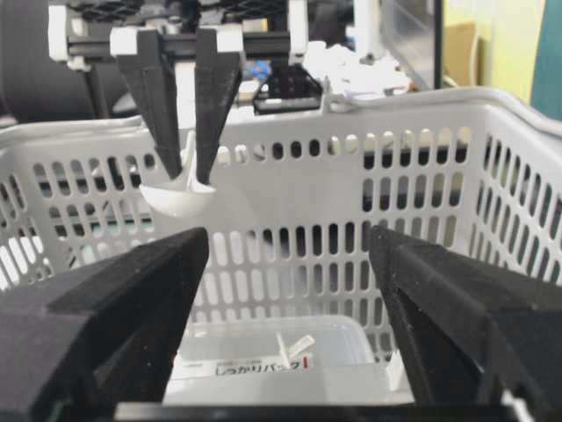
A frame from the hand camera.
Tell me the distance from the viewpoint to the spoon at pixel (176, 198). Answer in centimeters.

Around 29.6 centimetres.

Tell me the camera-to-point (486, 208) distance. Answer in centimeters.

Around 39.4 centimetres.

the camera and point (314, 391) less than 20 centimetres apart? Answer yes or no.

No.

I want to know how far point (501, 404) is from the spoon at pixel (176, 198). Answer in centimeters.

Around 23.5 centimetres.

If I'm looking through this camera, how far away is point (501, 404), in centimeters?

Around 8.0 centimetres.

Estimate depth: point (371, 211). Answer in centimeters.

Around 40.6 centimetres.

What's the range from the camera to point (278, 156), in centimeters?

Around 38.2 centimetres.

